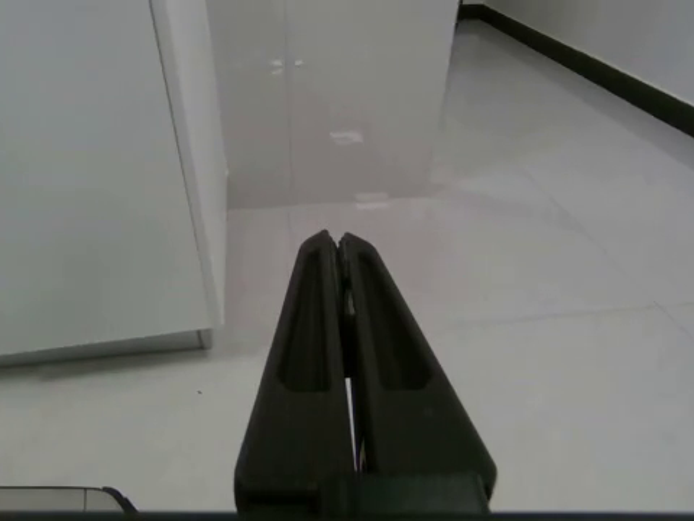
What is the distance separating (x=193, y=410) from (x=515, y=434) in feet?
1.81

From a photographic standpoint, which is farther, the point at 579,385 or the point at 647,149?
the point at 647,149

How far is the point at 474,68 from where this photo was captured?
2.12 metres

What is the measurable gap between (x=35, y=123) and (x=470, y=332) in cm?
82.3

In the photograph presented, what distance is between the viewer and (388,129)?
1.31 metres

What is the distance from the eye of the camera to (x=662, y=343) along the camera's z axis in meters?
0.97

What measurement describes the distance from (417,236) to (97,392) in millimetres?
799

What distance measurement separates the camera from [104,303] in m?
0.72

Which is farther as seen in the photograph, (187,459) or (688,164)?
(688,164)

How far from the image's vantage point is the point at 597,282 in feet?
3.61

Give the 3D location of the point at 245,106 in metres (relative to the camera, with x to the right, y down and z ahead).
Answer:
(-0.261, -0.392, 1.187)

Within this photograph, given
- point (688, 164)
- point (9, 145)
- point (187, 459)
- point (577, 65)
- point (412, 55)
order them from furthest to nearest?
point (577, 65), point (688, 164), point (412, 55), point (187, 459), point (9, 145)

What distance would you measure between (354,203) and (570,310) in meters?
0.60

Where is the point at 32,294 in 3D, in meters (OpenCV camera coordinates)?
(-0.488, 0.053, 0.691)

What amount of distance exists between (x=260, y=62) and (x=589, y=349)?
95.3 centimetres

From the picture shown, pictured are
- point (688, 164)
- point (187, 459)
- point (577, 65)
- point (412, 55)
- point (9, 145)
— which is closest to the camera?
point (9, 145)

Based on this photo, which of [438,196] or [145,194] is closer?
[145,194]

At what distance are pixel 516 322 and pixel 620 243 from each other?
0.42 m

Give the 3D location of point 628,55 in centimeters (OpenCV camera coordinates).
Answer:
(108.6, -79.6, 192.4)

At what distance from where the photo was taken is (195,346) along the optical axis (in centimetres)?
92.1

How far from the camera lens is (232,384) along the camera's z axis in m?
0.85

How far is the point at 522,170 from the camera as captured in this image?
4.807 ft

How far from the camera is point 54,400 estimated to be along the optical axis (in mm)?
812
